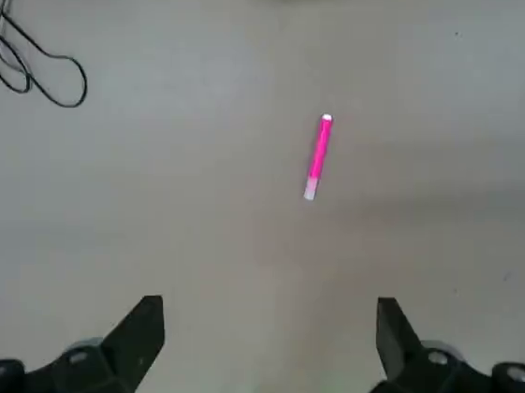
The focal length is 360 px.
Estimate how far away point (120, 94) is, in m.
0.557
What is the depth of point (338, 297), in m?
0.610
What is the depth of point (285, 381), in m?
0.645
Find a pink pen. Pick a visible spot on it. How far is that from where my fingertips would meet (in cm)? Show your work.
Where the fingertips would meet: pixel (272, 302), depth ≈ 15.6 cm
Pink pen: pixel (326, 123), depth ≈ 54.6 cm
Forward = object depth - fingertip depth = 54.6 - 15.6 = 39.0 cm
Right of the fingertips ≈ 6.0 cm
Down from the fingertips ≈ -14.4 cm
Straight-line distance = √(forward² + right² + down²) = √(39.0² + 6.0² + (-14.4)²) = 42.0 cm
